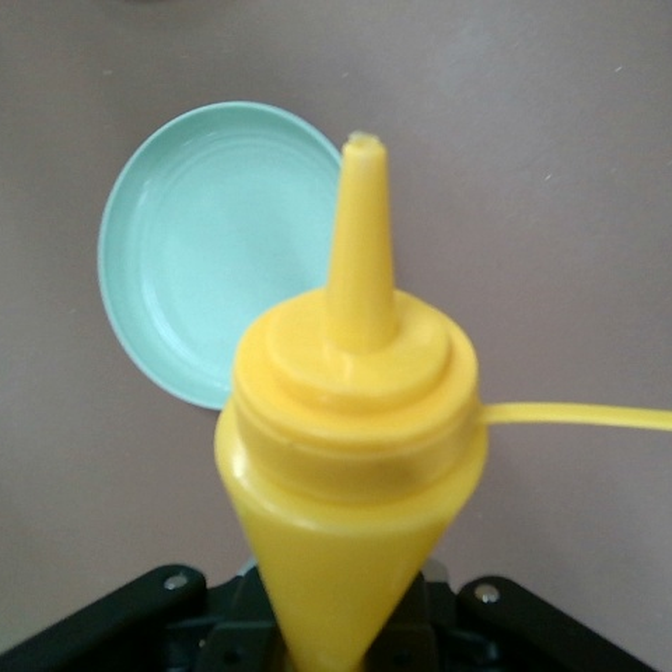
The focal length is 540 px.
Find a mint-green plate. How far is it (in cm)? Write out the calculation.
Position in the image: (217, 223)
Opposite edges: (123, 347), (306, 124)
Size in the image = √((306 - 123)² + (347 - 124)²) = 288 px
Real size ≈ 19.5 cm
Depth = focal length × real size / size in the image = 540 × 19.5 / 288 = 36.6 cm
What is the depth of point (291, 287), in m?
0.362
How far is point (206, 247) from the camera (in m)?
0.377
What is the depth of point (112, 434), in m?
0.411
